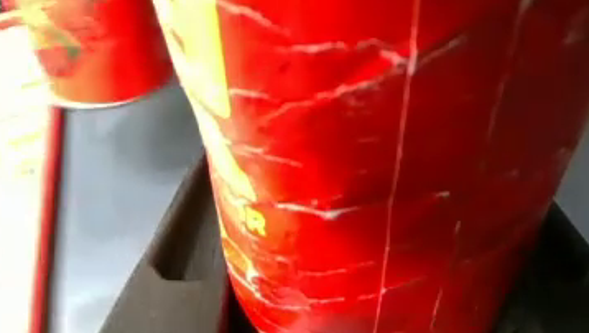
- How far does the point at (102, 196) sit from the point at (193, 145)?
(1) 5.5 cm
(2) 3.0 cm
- (1) 5.5 cm
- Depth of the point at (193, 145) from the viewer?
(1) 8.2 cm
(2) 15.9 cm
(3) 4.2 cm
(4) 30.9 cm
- (4) 30.9 cm
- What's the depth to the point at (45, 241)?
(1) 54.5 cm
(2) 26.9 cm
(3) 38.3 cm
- (2) 26.9 cm
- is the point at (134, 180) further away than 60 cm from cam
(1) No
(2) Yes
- (1) No
